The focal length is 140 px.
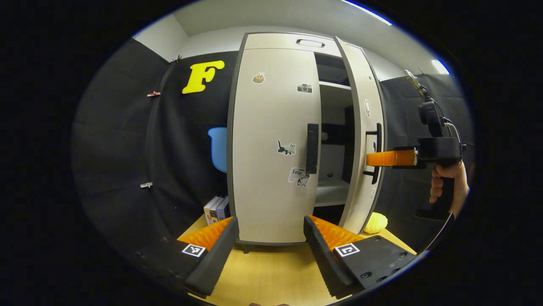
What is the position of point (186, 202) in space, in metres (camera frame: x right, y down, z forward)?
(-0.595, 0.382, 0.777)

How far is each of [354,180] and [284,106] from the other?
29.4cm

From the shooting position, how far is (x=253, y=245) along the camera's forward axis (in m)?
0.521

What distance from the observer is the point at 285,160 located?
15.00 inches

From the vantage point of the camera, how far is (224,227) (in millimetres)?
119

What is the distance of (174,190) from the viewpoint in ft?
2.435

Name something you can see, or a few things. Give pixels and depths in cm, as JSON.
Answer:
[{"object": "cat", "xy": [286, 147], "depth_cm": 37.8}]

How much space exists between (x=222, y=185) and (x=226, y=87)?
0.705 meters

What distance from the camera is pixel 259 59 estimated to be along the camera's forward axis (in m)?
0.350

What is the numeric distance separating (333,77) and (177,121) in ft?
3.202

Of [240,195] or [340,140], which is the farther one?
[340,140]

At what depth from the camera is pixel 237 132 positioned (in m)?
0.374

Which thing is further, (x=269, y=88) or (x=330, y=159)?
(x=330, y=159)

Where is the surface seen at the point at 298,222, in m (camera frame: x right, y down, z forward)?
(0.093, 0.263, 0.402)

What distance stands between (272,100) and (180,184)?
32.96 inches

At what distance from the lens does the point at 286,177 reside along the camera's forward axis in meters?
0.386

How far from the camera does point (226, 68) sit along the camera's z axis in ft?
2.374

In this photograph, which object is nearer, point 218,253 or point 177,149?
point 218,253
